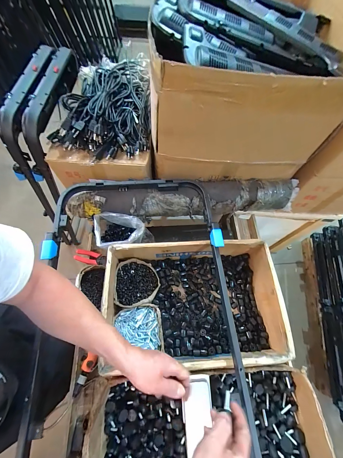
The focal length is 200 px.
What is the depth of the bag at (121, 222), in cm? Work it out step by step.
Endpoints: (94, 231), (145, 231)
Physical size: about 19.1 cm
Size in pixels = 145 - 94 = 51 px
Depth = focal length * physical size / size in pixels = 200 * 19.1 / 51 = 74.9 cm
